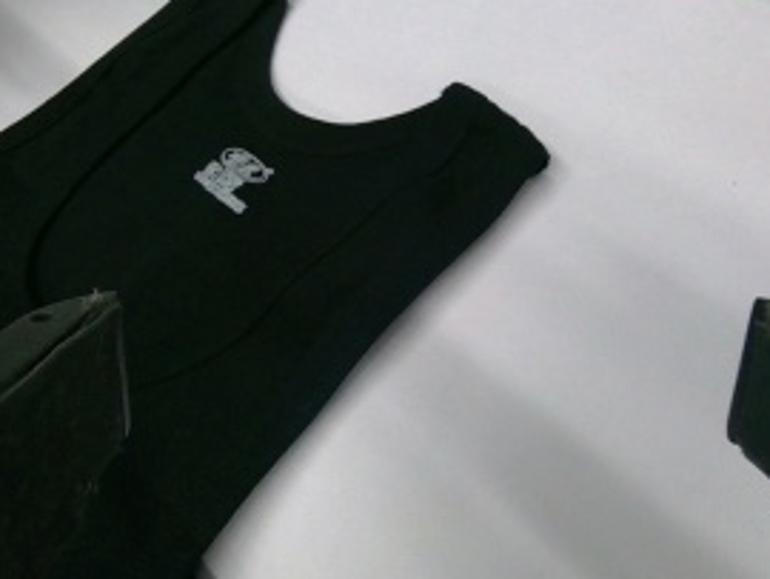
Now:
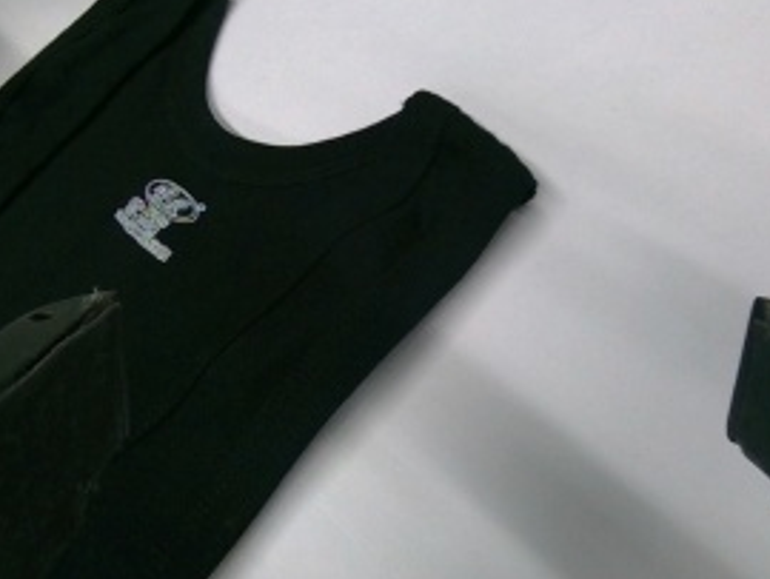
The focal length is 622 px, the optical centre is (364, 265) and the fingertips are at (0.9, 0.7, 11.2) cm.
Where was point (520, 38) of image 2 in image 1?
[536, 43]
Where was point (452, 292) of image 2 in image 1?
[474, 243]
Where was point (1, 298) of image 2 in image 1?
[97, 241]
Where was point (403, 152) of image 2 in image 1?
[441, 131]
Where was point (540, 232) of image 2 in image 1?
[550, 196]
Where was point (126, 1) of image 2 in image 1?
[197, 1]
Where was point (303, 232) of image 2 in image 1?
[358, 191]
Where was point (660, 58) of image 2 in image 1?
[648, 63]
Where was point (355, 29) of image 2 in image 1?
[398, 32]
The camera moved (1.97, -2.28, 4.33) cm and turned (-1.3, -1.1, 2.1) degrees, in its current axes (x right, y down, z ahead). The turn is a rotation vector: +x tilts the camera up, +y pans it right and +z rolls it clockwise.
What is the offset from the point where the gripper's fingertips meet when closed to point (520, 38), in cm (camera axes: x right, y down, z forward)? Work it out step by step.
In image 1: (536, 43)
Lens distortion: small
Without the rotation = (536, 43) rotated by (1.3, 1.1, -2.1) degrees = (542, 19)
Disparity in x = 542 − 520 = 22 px
Pixels from centre = 542 − 364 = 178 px
Depth = (focal length × move right − pixels from centre × move ahead) ÷ disparity = (622 × 1.97 − 178 × 4.33) ÷ 22 = (1225.34 − 770.74) ÷ 22 = 454.6 ÷ 22 = 20.7 cm
Right of the camera = (x − centre x) × depth ÷ focal length = (520 − 364) × 20.7 ÷ 622 = 5.2 cm
Down from the camera = (y − centre y) × depth ÷ focal length = (38 − 265) × 20.7 ÷ 622 = -7.6 cm
From the fingertips = (right, down, depth) − fingertips = (5.2, -7.6, 20.7) − (0.9, 0.7, 11.2) = (4.3, -8.3, 9.5) cm
If I closed now, would that point be between the fingertips? no
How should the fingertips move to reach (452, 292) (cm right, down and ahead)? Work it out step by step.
In image 1: (474, 243)
Lens distortion: small
Without the rotation = (474, 243) rotated by (1.3, 1.1, -2.1) degrees = (485, 224)
Disparity in y = 224 − 292 = -68 px
Pixels from centre = 224 − 265 = -41 px
Depth = (focal length × move down − pixels from centre × move ahead) ÷ disparity = (622 × (-2.28) − (-41) × 4.33) ÷ (-68) = (-1418.16 − (-177.53)) ÷ (-68) = -1240.63 ÷ (-68) = 18.2 cm
Right of the camera = (x − centre x) × depth ÷ focal length = (452 − 364) × 18.2 ÷ 622 = 2.6 cm
Down from the camera = (y − centre y) × depth ÷ focal length = (292 − 265) × 18.2 ÷ 622 = 0.8 cm
From the fingertips = (right, down, depth) − fingertips = (2.6, 0.8, 18.2) − (0.9, 0.7, 11.2) = (1.7, 0.1, 7.0) cm
If I closed now, would that point be between the fingertips? no
